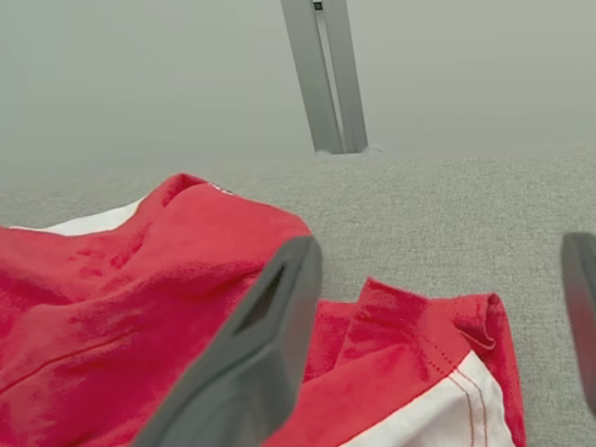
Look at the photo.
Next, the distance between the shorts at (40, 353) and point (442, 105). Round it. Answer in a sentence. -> The 3D distance between the shorts at (40, 353) and point (442, 105) comes to 60cm.
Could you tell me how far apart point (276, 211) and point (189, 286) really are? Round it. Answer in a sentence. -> Measured point to point, point (276, 211) and point (189, 286) are 6cm apart.
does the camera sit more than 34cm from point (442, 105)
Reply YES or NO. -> YES
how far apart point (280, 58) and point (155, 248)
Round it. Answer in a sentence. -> The direct distance between point (280, 58) and point (155, 248) works out to 55cm.
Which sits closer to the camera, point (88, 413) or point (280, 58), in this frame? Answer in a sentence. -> Point (88, 413) and point (280, 58) differ in depth, and the closer of them is point (88, 413).
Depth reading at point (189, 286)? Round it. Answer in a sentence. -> Point (189, 286) is at a depth of 27cm.
